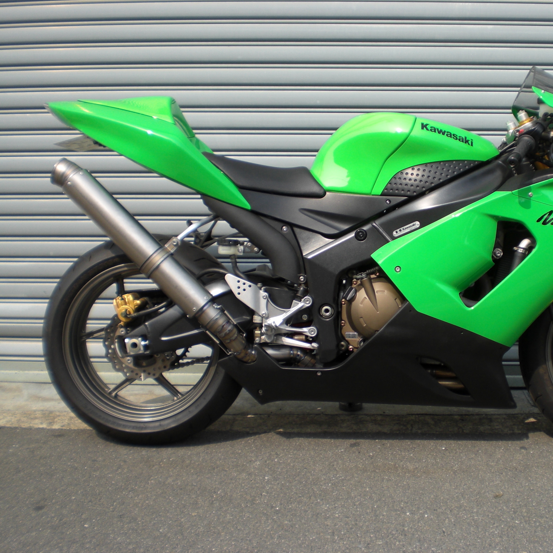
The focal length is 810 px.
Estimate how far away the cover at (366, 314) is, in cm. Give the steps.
Endpoints: (341, 332), (392, 284)
Actual size ≈ 19.2 cm
Size in pixels = √((392 - 341)² + (332 - 284)²) = 70 px
Distance = focal length × actual size / size in pixels = 810 × 19.2 / 70 = 222.2 cm
